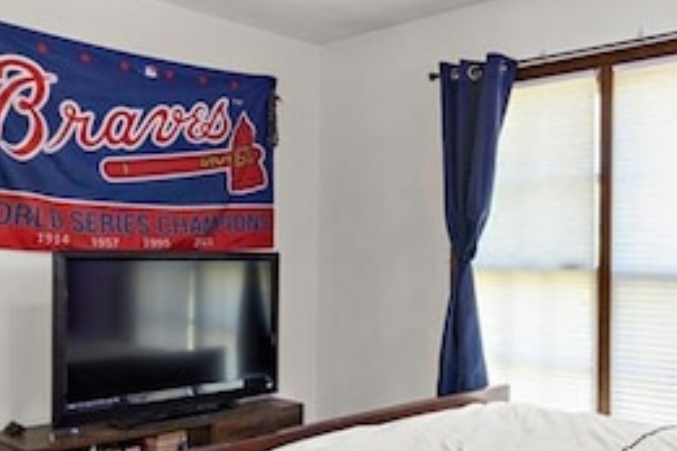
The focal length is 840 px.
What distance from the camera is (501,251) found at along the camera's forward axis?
4.00 m

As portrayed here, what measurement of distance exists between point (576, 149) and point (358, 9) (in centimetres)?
134

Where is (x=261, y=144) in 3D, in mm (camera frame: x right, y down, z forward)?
(-394, -432, 4634)

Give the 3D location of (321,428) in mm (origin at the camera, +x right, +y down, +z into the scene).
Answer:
(-43, 625, 2569)

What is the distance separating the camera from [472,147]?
3.96 meters

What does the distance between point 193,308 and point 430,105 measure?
158 centimetres

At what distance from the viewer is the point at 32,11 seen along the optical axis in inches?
152

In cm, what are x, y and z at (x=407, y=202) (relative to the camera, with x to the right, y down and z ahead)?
(38, -12, 443)

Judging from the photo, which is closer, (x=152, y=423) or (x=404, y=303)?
(x=152, y=423)

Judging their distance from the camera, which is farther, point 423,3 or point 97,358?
point 423,3

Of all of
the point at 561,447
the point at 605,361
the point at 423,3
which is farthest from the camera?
the point at 423,3

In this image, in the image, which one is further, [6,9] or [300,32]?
[300,32]

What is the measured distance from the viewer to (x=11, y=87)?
3740 mm

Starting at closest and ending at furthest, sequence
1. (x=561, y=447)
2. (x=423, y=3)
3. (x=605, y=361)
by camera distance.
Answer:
(x=561, y=447), (x=605, y=361), (x=423, y=3)

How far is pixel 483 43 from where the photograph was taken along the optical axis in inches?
162

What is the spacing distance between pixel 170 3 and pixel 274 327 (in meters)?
1.67

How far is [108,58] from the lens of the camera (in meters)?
4.06

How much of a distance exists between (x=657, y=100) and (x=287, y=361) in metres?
2.44

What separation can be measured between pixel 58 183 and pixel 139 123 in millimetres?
490

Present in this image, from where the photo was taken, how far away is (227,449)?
2.37 m

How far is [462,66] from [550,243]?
37.7 inches

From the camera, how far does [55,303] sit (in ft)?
11.3

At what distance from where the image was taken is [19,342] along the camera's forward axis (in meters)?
3.76
